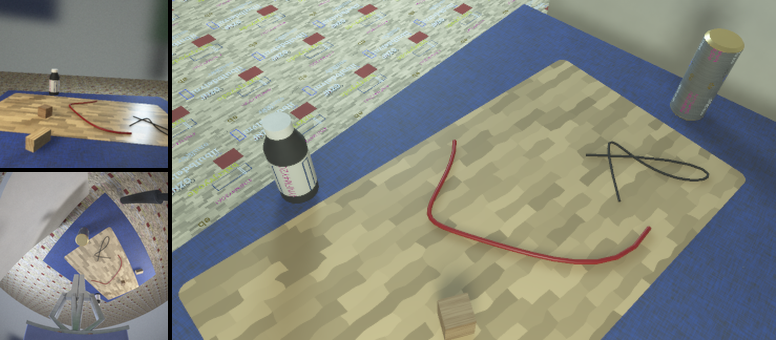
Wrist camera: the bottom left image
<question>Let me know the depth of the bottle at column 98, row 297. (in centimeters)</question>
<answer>68.0 cm</answer>
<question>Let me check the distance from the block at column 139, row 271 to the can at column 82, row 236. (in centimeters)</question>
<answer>50.4 cm</answer>
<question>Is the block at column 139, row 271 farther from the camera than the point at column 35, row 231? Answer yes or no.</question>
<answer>yes</answer>
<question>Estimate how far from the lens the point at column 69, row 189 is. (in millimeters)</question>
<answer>313 mm</answer>
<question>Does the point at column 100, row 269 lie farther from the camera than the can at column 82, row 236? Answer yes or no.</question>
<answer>yes</answer>
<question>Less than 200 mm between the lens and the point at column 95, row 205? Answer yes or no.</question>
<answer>no</answer>
